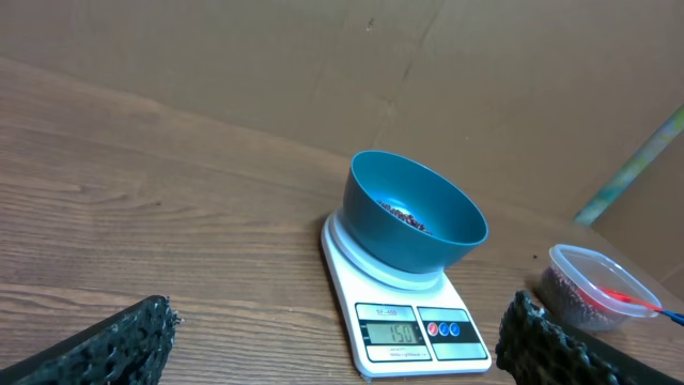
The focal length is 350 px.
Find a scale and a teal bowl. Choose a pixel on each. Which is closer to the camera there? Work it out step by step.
Scale: at (414, 335), depth ≈ 32.2 cm
Teal bowl: at (392, 181), depth ≈ 46.2 cm
Comparison: 32.2 < 46.2
Closer to the camera: scale
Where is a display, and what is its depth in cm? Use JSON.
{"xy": [386, 333], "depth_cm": 30.9}
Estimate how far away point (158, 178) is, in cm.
38.6
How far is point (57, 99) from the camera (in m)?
0.43
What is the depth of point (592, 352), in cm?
6.6
